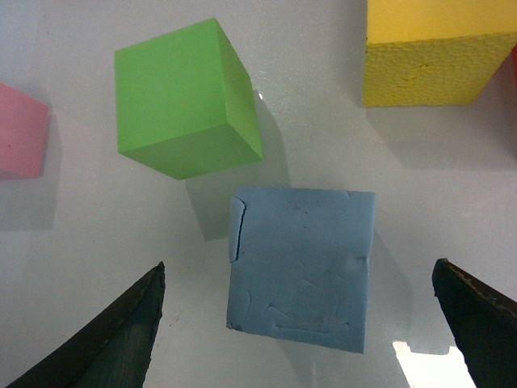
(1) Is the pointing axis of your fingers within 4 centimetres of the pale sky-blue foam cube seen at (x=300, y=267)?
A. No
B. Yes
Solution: B
